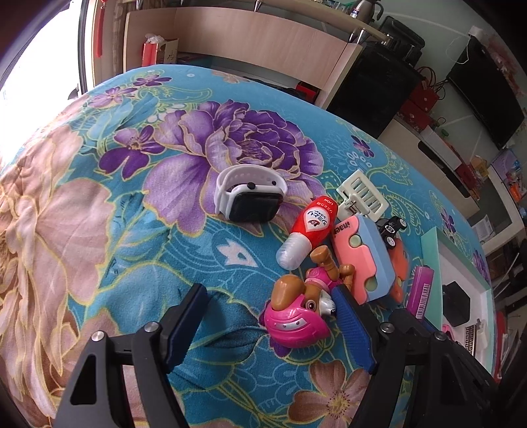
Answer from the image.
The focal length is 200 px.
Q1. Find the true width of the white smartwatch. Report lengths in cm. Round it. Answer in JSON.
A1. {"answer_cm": 5}

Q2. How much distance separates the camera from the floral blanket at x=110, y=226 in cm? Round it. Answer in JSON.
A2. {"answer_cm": 11}

